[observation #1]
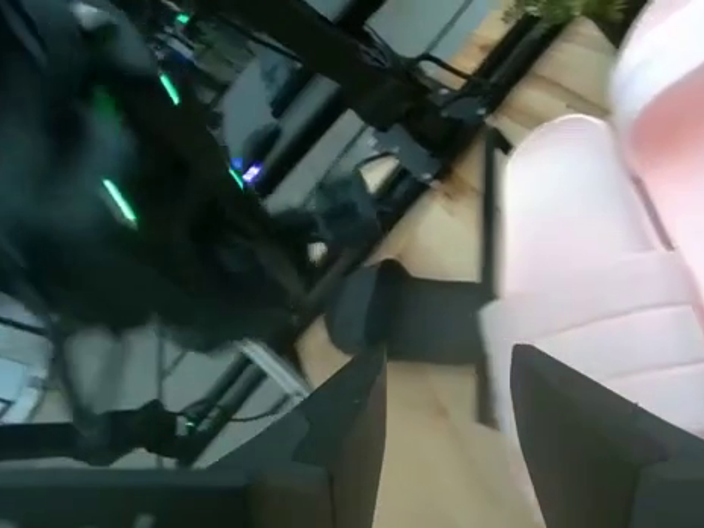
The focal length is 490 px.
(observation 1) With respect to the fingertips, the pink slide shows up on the right side of the frame.
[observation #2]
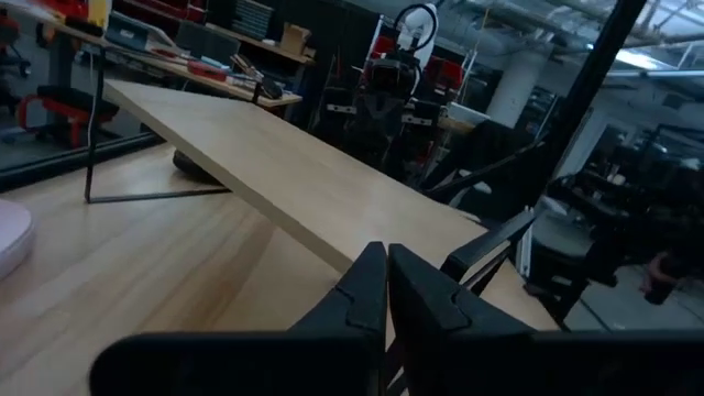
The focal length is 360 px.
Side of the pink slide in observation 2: left.
